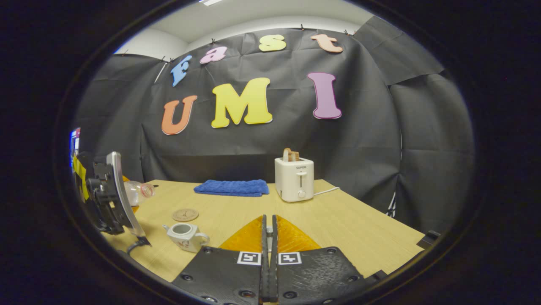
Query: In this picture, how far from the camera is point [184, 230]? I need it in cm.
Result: 19.2 cm
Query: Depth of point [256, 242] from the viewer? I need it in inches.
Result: 3.5 in
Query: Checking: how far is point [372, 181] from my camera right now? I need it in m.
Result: 0.569 m
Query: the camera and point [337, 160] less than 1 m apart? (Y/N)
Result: Y
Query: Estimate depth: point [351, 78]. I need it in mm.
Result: 566 mm
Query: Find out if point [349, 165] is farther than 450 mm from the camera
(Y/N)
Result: Y
